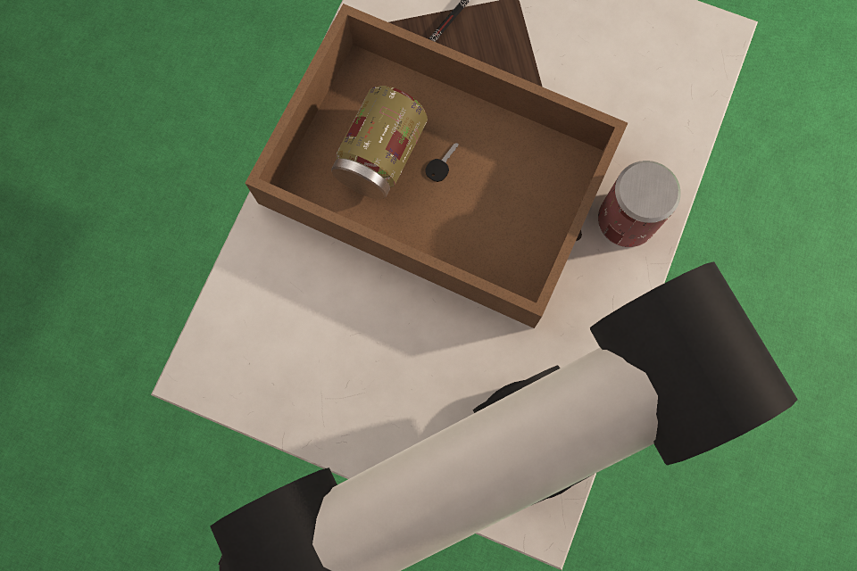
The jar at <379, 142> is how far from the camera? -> 98.0cm
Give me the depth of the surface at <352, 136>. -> 99.0cm
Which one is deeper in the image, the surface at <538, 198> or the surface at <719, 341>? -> the surface at <538, 198>
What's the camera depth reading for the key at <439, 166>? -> 105.3cm
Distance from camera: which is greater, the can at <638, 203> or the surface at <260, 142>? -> the surface at <260, 142>
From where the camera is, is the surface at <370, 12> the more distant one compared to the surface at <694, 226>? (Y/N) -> N
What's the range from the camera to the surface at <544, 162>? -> 105.7cm
